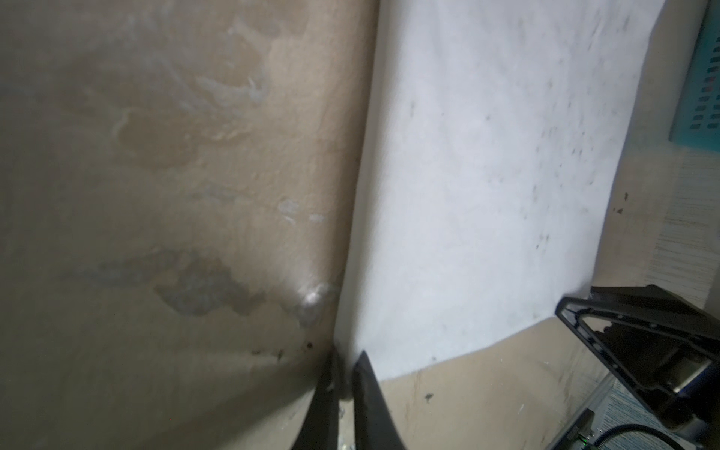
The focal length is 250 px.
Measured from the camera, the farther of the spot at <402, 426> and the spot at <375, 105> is the spot at <402, 426>.
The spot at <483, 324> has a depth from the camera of 137 mm.
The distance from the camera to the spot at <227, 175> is 66 mm.
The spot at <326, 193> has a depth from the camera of 81 mm.
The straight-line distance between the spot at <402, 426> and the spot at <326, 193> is 126 mm.
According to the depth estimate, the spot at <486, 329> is 141 mm from the camera.
